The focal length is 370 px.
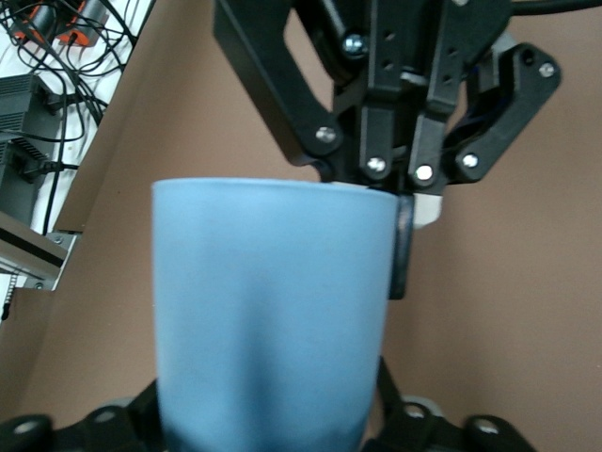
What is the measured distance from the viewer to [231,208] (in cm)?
9.2

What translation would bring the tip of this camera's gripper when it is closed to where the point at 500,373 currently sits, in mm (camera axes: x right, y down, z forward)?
(212, 84, 205)

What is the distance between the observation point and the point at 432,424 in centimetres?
10.3

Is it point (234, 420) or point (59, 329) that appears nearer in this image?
point (234, 420)

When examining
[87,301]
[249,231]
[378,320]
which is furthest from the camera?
[87,301]

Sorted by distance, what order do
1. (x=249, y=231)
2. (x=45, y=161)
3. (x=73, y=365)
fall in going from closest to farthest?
1. (x=249, y=231)
2. (x=73, y=365)
3. (x=45, y=161)

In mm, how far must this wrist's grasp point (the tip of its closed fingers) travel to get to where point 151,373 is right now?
282

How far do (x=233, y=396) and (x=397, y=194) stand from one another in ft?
0.28

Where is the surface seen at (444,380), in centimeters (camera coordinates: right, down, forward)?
(14.4, 15.4, 37.0)

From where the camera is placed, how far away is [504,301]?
1.309 ft

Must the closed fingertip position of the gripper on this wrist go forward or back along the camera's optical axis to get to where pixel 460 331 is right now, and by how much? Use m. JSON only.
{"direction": "forward", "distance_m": 0.225}

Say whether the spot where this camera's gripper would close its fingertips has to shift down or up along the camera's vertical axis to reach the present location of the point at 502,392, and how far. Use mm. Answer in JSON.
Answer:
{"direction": "down", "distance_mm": 100}

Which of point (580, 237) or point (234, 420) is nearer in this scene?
point (234, 420)

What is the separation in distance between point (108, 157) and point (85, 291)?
19.4 cm

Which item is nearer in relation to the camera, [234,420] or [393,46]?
[234,420]

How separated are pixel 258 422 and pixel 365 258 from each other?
0.178 ft

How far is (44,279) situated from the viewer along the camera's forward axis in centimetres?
41.5

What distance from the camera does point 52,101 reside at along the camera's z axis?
20.94 inches

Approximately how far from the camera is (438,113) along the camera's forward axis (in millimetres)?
129

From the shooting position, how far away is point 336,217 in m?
0.10

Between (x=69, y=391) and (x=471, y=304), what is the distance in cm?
44.3

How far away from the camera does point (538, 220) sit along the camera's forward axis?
43.5 centimetres

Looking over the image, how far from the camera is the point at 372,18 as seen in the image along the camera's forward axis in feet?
0.39

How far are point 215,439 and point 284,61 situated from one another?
11.4 cm

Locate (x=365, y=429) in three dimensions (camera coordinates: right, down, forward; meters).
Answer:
(0.022, 0.071, 0.128)

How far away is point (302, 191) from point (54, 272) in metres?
0.44

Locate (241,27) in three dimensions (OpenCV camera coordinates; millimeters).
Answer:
(-19, -61, 110)
